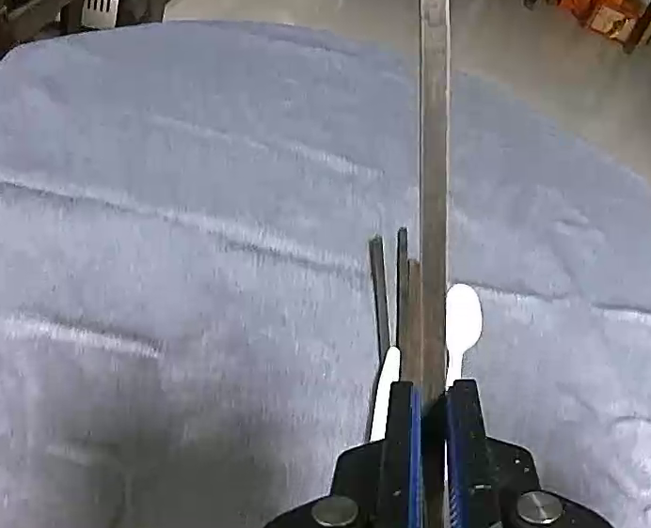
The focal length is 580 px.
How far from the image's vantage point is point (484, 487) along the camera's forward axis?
8.5cm

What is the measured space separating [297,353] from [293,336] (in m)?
0.012

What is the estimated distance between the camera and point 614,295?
0.439 m

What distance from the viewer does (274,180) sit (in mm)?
432

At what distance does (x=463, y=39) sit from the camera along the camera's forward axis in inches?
100.28

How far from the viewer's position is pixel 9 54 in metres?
0.460

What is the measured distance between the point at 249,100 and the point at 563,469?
1.292 ft

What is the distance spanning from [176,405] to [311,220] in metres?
0.177

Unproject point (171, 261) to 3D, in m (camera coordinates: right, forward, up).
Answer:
(-0.096, 0.348, 0.001)

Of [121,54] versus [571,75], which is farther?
[571,75]

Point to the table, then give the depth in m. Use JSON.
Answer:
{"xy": [66, 318], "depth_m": 0.299}

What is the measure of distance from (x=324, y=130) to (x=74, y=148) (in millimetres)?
218

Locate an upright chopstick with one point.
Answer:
[433,167]

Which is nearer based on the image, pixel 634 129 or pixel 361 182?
pixel 361 182

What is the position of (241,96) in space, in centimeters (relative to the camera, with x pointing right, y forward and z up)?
(-7.9, 50.4, 15.0)

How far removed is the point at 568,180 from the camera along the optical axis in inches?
22.17

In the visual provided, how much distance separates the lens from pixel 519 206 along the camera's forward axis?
499 mm

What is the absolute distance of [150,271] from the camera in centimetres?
33.9

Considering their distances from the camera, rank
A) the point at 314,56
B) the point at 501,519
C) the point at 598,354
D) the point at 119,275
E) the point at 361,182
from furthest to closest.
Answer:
the point at 314,56 → the point at 361,182 → the point at 598,354 → the point at 119,275 → the point at 501,519
